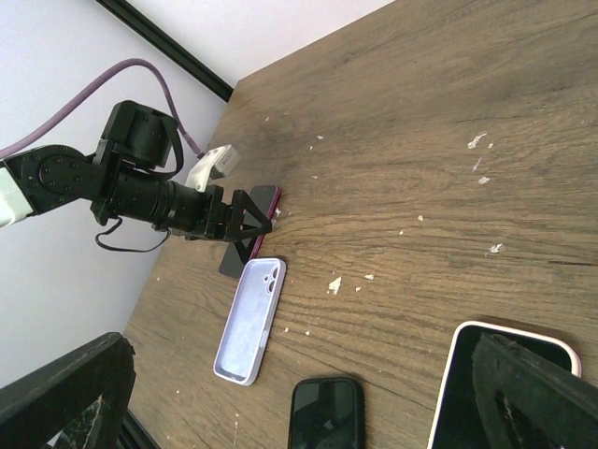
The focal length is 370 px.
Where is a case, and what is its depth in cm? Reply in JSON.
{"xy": [241, 348], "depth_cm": 44.2}
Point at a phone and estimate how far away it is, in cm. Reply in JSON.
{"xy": [327, 406], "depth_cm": 31.9}
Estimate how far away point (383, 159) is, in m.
0.418
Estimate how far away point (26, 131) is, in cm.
66.1
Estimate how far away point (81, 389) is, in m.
0.074
